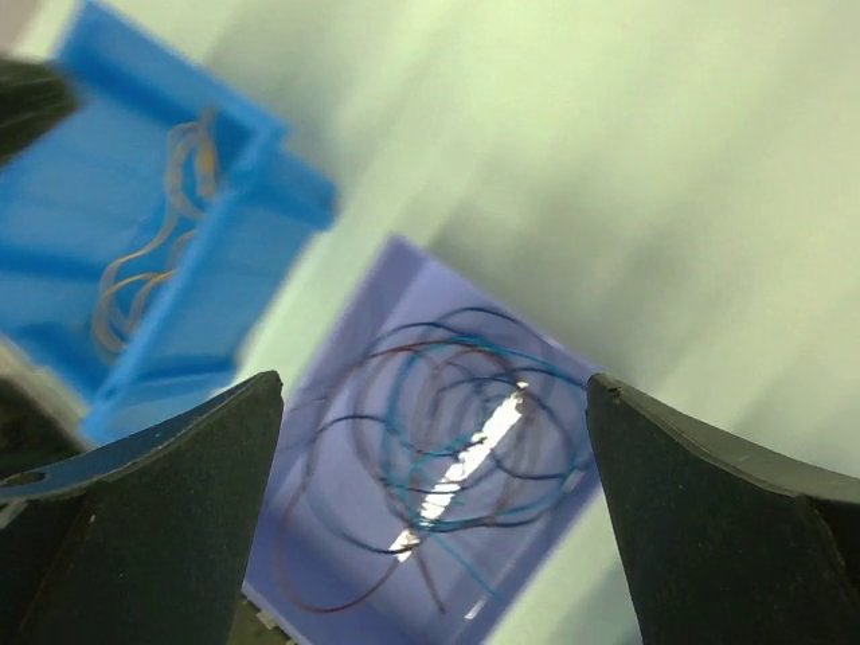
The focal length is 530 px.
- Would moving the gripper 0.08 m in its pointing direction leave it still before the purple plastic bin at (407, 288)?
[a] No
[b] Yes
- [b]
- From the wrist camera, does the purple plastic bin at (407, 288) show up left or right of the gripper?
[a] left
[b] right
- [a]
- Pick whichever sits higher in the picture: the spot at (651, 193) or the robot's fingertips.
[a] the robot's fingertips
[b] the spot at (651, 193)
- [b]
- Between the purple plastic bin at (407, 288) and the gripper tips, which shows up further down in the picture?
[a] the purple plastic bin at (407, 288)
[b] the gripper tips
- [b]
